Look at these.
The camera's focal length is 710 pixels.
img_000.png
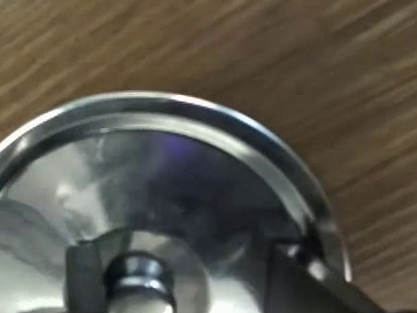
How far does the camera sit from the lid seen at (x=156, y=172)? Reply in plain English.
Somewhere near 161mm.
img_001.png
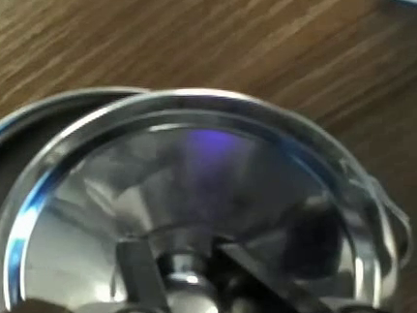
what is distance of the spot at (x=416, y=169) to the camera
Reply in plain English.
Close to 211mm.
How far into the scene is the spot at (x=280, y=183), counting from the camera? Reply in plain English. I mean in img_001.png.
About 179mm.
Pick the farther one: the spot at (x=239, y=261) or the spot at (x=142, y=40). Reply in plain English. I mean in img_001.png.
Farther: the spot at (x=142, y=40)
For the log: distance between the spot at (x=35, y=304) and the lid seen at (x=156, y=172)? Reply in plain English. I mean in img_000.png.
roughly 47mm
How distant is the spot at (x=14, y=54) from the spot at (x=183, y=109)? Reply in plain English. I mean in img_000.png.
I'd say 41mm.
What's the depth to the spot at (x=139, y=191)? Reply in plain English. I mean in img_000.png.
Estimated at 162mm.
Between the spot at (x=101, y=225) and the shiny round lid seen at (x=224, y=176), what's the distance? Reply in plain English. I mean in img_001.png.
About 33mm apart.
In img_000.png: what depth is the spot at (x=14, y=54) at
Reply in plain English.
The camera is 160mm from the spot at (x=14, y=54).
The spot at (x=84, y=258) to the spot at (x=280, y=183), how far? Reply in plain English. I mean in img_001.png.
52mm or so.
